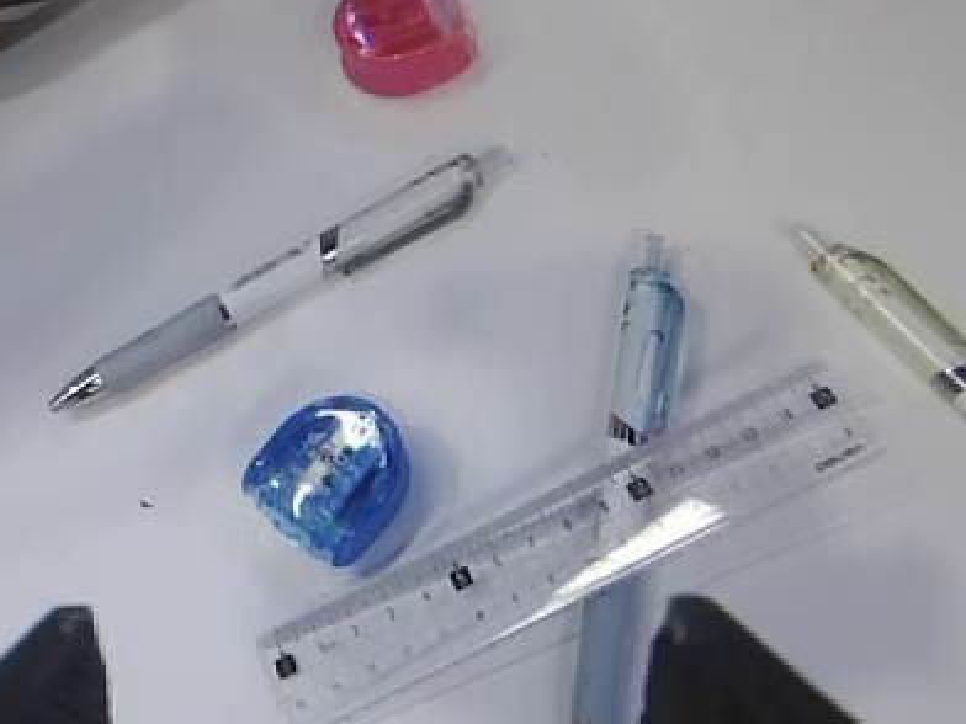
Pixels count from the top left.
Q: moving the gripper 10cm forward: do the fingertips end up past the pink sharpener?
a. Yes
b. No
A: b
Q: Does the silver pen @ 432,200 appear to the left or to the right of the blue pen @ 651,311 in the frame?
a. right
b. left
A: b
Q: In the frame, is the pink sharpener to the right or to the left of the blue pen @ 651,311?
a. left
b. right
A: a
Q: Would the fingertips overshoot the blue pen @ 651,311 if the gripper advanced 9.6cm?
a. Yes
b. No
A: b
